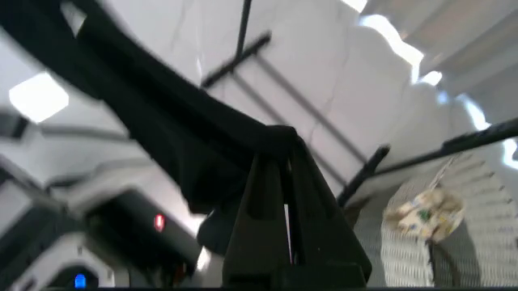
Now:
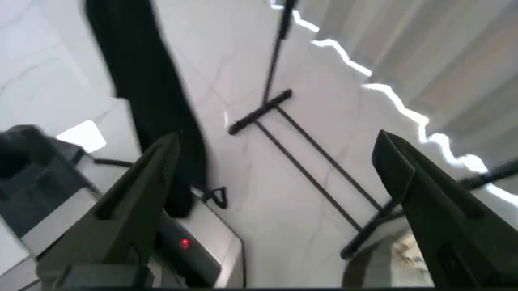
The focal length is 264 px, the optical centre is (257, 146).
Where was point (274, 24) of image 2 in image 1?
out of view
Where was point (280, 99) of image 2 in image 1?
[258, 43]
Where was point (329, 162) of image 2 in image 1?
[315, 115]
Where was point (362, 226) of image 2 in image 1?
[347, 181]
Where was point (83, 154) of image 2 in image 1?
[28, 125]
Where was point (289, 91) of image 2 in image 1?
[268, 34]
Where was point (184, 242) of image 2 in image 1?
[159, 218]
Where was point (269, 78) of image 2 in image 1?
[245, 18]
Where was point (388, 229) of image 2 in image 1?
[376, 183]
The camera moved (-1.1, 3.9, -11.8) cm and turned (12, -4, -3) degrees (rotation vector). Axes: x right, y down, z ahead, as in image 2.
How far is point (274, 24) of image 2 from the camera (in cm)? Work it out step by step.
In image 1: out of view, so can't triangulate
Estimated depth ~ 157.2 cm
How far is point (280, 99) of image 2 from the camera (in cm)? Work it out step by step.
In image 1: (258, 43)
Lens distortion: small
Without the rotation = (258, 43) rotated by (-12, 4, 3) degrees = (280, 103)
Parallax in y = 103 - 99 = 4 px, too small to triangulate
Estimated depth ~ 131.5 cm
